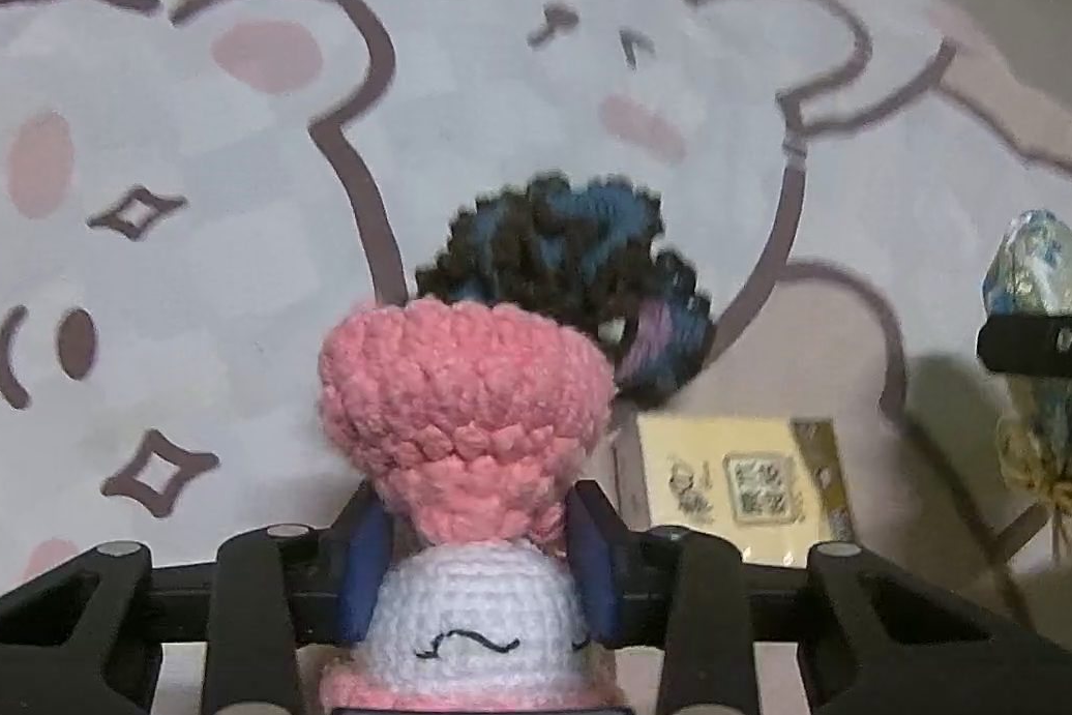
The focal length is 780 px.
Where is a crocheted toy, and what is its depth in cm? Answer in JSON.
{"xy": [560, 251], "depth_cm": 22.6}
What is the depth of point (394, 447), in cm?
13.3
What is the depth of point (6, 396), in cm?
21.4
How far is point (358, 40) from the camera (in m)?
0.319
